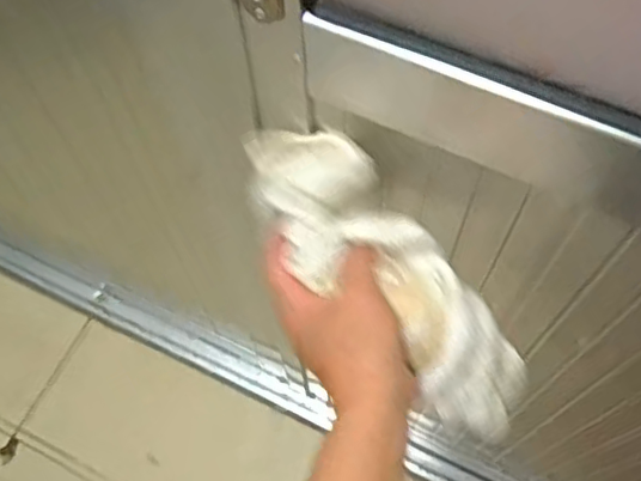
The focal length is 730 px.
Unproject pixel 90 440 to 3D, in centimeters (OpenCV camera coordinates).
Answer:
(-37.0, 32.2, 117.2)

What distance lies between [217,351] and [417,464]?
1.231 feet

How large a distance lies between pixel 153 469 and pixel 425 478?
0.422 meters

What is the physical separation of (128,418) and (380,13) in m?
0.978

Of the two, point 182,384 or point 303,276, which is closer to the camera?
point 303,276

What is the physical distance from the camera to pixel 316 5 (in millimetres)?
354

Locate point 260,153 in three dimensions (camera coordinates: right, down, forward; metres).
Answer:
(-0.037, -0.053, 0.446)

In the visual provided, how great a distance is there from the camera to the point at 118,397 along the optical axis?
46.85 inches

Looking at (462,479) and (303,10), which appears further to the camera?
(462,479)

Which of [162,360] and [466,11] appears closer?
[466,11]

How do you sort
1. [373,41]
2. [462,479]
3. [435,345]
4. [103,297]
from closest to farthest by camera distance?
[373,41]
[435,345]
[462,479]
[103,297]

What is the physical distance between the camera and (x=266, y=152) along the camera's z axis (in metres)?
0.445

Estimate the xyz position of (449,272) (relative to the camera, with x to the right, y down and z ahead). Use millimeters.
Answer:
(73, 18, 414)

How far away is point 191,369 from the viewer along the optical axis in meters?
1.199

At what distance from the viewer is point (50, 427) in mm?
1183

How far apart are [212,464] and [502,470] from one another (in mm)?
453

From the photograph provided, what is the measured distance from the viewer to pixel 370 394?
0.368 metres

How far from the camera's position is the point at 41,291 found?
49.80 inches

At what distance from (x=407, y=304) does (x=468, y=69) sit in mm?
133

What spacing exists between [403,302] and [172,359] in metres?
0.865

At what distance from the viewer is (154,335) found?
1.209 metres

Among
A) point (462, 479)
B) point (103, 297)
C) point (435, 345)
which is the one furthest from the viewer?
point (103, 297)

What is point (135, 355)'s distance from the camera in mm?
1202
